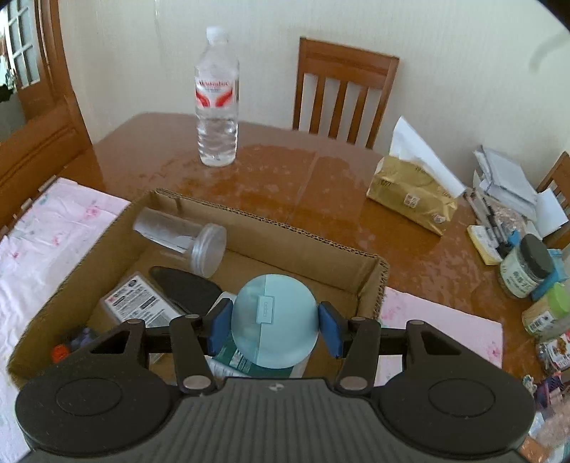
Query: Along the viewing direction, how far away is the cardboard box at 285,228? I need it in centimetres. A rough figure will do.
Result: 23 cm.
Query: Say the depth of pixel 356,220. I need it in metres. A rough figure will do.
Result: 0.34 m.
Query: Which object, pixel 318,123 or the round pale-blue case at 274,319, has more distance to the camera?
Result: Pixel 318,123.
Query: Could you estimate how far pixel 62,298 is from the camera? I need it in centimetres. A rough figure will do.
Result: 17 cm.
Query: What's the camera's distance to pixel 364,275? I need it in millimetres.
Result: 233 mm.
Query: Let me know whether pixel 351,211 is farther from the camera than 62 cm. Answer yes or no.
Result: No.
